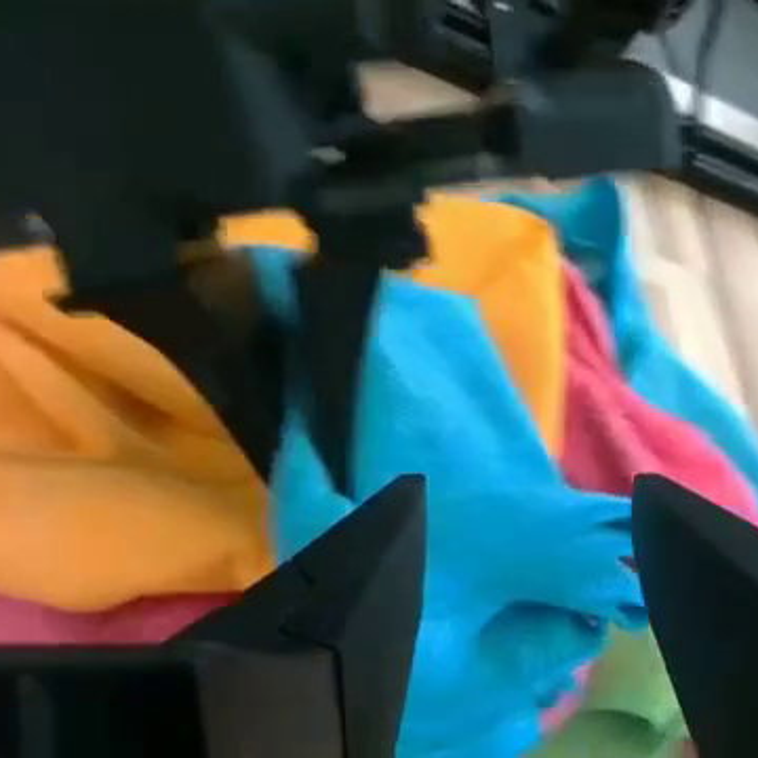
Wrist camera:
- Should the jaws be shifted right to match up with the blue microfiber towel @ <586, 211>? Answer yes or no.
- yes
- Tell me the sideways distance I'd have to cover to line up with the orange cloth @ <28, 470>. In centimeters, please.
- 13.7 centimeters left
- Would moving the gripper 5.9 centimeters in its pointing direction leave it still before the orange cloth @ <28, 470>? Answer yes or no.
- yes
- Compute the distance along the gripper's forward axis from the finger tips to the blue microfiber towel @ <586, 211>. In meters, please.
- ~0.287 meters
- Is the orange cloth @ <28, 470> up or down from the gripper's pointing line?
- down
